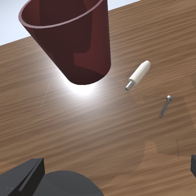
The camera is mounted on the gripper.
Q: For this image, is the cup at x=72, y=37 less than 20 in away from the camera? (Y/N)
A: Y.
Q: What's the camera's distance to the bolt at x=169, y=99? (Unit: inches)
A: Around 7.2 in.
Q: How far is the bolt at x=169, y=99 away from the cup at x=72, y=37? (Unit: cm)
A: Around 10.8 cm.
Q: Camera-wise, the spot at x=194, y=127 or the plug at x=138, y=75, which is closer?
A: The spot at x=194, y=127.
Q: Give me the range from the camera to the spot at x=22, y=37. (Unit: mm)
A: Around 1601 mm.
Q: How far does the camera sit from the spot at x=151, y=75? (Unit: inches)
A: Around 8.4 in.
